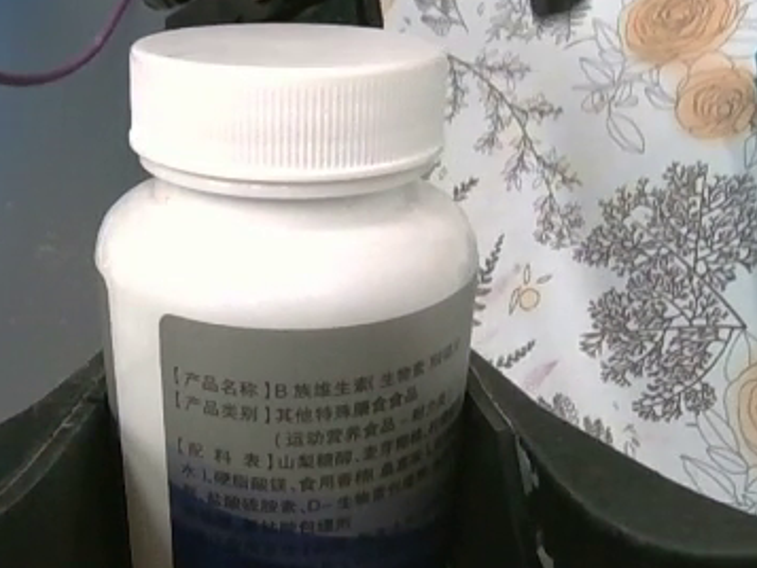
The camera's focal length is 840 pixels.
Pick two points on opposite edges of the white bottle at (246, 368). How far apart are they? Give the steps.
True span ≈ 4.5 cm
Edge pixels: (109, 368), (465, 368)
Apparent span = 465 - 109 = 356 px
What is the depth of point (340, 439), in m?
0.096
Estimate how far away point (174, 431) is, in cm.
9.8
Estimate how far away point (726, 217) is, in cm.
25.7
